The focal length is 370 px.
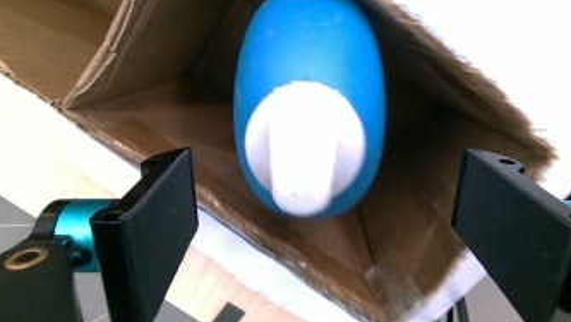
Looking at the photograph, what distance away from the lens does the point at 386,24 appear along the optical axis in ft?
0.459

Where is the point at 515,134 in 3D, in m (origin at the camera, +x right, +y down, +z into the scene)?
(0.088, -0.010, 0.140)

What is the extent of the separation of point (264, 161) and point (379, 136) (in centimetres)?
4.6

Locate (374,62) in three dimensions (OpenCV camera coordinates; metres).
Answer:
(0.030, -0.034, 0.126)

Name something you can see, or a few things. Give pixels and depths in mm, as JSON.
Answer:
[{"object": "bottle", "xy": [311, 86], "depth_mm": 96}]

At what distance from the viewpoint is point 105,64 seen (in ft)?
0.432

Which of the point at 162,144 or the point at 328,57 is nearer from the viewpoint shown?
the point at 328,57

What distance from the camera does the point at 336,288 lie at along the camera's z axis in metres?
0.149

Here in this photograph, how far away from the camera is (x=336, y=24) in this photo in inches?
4.80

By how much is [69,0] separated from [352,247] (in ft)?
0.771

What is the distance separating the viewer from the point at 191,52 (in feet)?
0.794

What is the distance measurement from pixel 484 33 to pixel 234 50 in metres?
0.185

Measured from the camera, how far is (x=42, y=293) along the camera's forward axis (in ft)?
0.186

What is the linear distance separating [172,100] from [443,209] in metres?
0.152

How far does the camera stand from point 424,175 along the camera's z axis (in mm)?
208

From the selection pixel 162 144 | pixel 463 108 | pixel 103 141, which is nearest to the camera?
pixel 103 141

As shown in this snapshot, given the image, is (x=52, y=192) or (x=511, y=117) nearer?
(x=511, y=117)

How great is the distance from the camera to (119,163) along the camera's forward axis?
0.331 meters
